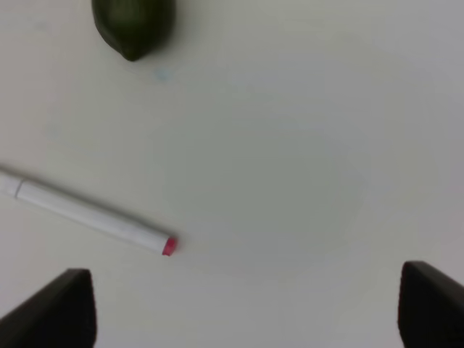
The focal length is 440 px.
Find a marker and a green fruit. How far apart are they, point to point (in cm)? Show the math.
Marker: pixel (87, 213), depth ≈ 30.2 cm
Green fruit: pixel (134, 22), depth ≈ 26.9 cm
Difference in the image plane ≈ 12.6 cm
Depth difference = 30.2 − 26.9 = 3.3 cm
Straight-line distance = √(difference in the image plane² + depth difference²) = √(12.6² + 3.3²) = 13.0 cm
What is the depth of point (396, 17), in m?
0.309
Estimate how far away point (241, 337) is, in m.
0.300
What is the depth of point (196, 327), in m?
0.301
